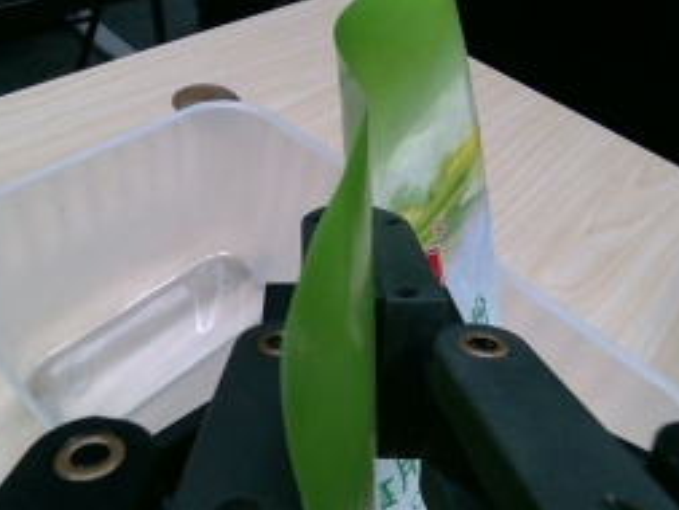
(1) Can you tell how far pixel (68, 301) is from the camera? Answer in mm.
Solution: 255 millimetres.
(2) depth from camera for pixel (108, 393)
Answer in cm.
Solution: 25.4 centimetres.
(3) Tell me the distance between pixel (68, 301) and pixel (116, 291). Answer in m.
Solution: 0.026 metres.
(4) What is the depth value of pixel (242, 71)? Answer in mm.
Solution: 462 millimetres.
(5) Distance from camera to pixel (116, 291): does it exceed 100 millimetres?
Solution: Yes.
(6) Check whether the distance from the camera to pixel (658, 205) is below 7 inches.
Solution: No.
